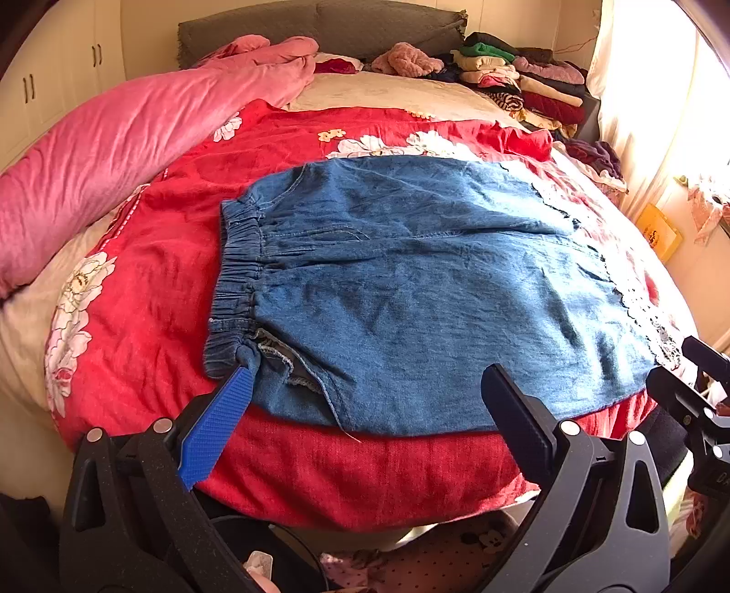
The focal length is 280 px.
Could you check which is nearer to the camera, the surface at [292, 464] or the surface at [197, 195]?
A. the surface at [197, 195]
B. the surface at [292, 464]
B.
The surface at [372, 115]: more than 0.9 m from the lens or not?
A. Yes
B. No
B.
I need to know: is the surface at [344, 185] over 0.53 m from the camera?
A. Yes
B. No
B.
